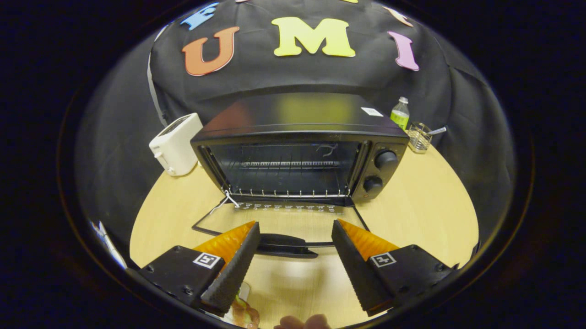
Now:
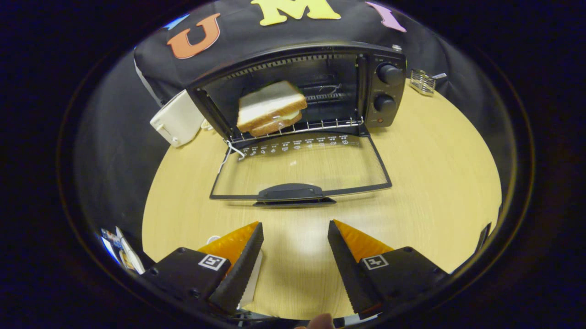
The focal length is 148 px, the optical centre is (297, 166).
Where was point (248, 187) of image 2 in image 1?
hidden
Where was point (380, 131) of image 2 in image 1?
[364, 202]
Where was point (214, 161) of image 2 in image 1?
[208, 204]
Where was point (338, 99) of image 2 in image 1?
[332, 166]
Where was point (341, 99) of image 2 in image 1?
[335, 167]
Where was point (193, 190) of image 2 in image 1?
[188, 227]
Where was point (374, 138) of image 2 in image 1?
[358, 208]
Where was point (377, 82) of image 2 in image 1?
[372, 168]
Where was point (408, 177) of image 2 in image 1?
hidden
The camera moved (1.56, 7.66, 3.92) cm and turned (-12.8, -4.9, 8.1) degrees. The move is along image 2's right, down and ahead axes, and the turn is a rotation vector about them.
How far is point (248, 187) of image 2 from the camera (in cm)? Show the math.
In image 1: hidden, so can't triangulate
Estimated depth ≈ 23.6 cm
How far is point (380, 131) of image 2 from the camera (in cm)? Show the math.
In image 1: (364, 202)
Lens distortion: too large to triangulate
Estimated depth ≈ 25.6 cm
